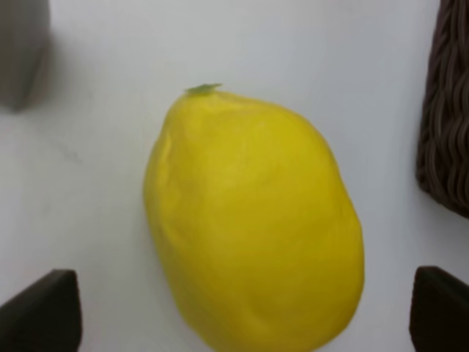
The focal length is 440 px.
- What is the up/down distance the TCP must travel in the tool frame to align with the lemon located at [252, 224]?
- up: 1.9 centimetres
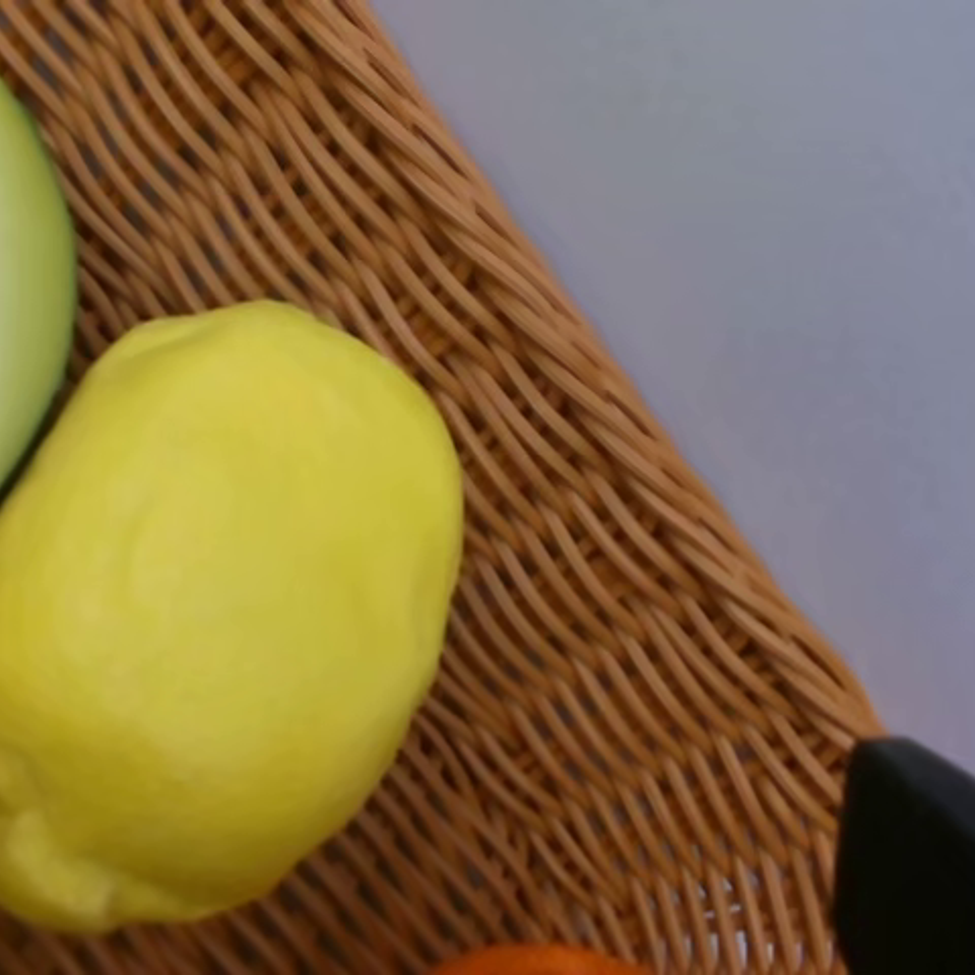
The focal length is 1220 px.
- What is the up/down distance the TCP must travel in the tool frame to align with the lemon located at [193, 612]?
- up: 1.1 centimetres
